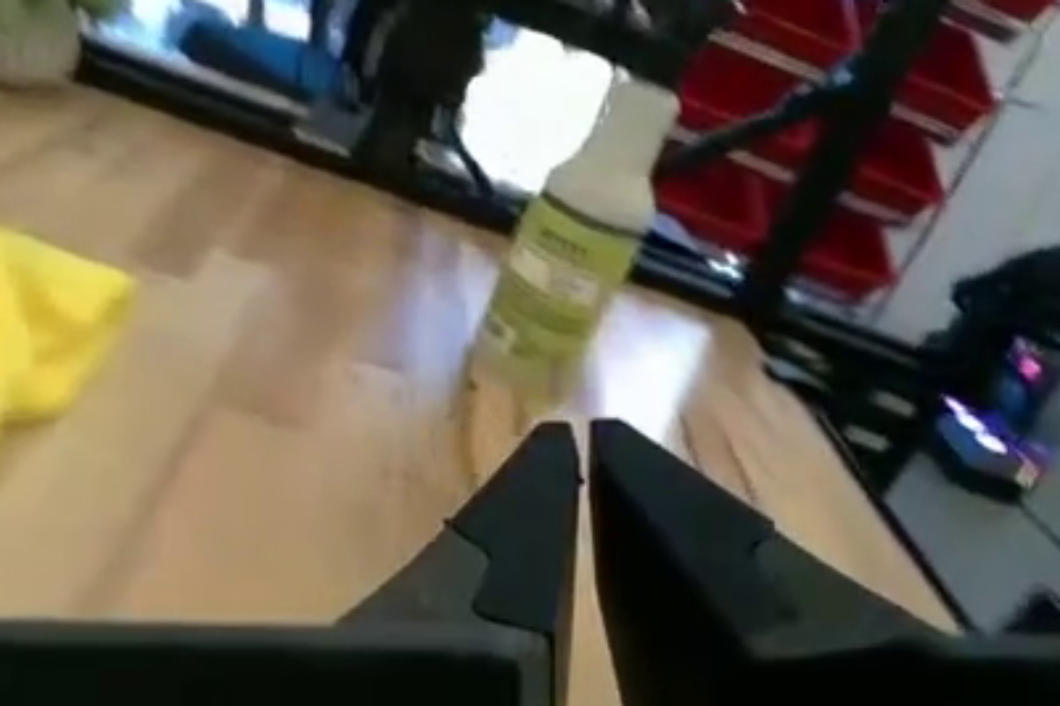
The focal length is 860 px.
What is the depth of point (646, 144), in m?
0.464
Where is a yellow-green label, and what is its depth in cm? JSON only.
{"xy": [569, 257], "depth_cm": 47.2}
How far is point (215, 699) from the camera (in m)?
0.035
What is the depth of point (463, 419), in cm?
46.2
